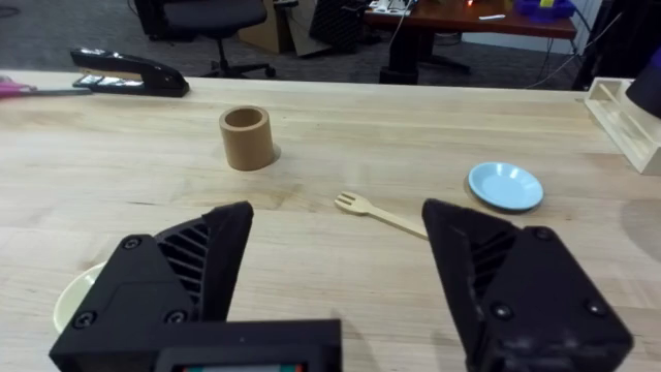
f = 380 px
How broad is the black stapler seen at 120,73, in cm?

6.0 cm.

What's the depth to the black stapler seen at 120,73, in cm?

59.4 cm.

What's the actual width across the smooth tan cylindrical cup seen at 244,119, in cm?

5.5 cm.

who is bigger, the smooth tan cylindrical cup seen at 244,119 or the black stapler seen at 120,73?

The black stapler.

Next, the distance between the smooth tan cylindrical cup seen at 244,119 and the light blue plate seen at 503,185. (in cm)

31.8 cm.

